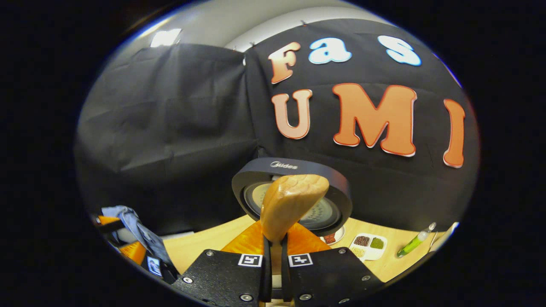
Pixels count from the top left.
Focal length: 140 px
The depth of point (359, 197) is 19.7 inches.
In this image, the depth of point (169, 200) is roughly 27.2 inches.
The distance from the camera to point (294, 68) is 22.2 inches.
The camera is separated from point (273, 244) by 3.5 inches.
The camera sees point (385, 152) at a depth of 15.4 inches.
The camera sees point (278, 120) at a depth of 29.5 inches.
